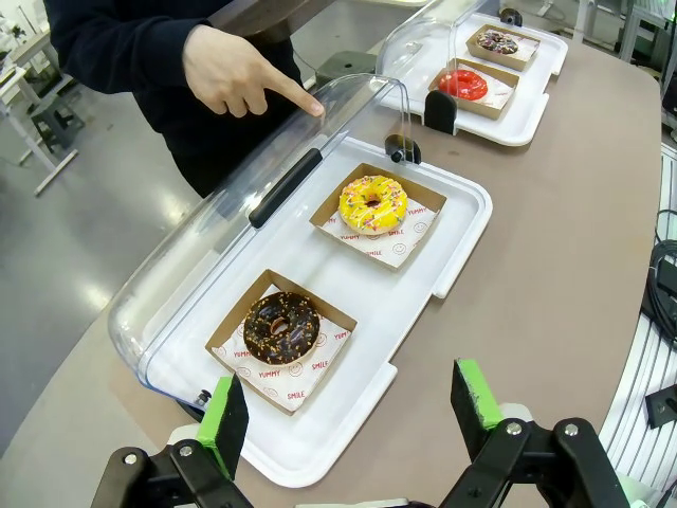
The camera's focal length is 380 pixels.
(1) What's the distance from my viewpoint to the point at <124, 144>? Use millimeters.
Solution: 2367 mm
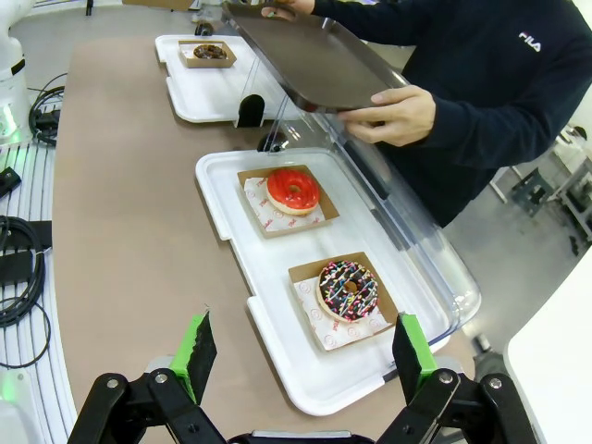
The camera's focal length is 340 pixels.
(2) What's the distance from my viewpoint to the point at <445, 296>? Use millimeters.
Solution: 333 mm
